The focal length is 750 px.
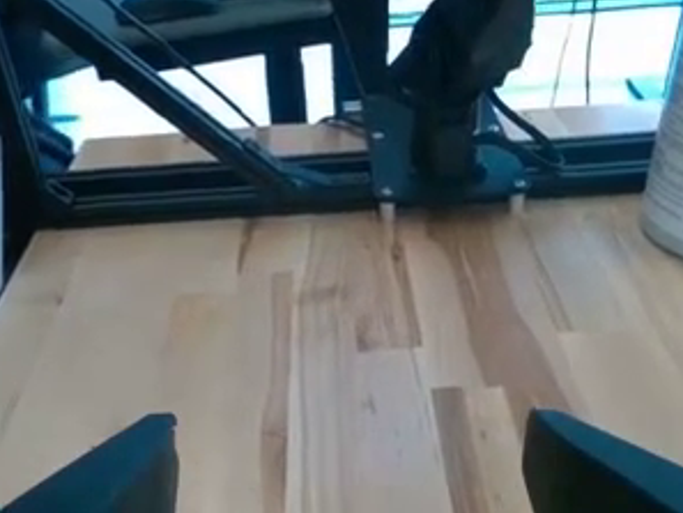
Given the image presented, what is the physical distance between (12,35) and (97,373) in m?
0.273

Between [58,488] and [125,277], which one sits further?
[125,277]

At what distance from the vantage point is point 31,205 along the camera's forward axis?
625 millimetres

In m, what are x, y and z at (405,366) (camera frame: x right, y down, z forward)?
(0.040, 0.071, 0.474)

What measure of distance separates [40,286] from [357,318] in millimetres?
251

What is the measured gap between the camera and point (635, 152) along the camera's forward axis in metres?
0.662

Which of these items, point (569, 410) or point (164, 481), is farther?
point (569, 410)

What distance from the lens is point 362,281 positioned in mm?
553

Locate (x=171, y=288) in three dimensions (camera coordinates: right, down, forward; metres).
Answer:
(-0.129, 0.025, 0.555)

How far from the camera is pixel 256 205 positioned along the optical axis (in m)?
0.636

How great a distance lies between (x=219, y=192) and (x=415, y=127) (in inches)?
6.82

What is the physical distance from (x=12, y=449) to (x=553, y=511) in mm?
407

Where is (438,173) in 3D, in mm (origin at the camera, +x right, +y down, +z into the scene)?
(78, -67, 627)

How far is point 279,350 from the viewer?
19.36 inches

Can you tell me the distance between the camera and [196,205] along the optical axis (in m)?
0.634

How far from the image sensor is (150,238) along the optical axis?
620 millimetres

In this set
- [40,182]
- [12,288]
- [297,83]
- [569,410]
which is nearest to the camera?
[569,410]

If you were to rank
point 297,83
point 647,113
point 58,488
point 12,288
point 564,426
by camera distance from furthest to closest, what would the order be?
1. point 297,83
2. point 647,113
3. point 12,288
4. point 564,426
5. point 58,488

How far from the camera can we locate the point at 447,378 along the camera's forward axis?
0.465 m

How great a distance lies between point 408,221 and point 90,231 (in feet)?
0.887

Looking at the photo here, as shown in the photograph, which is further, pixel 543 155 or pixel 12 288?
pixel 543 155

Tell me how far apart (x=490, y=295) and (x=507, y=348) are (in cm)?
5.7

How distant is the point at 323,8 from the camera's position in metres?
0.922
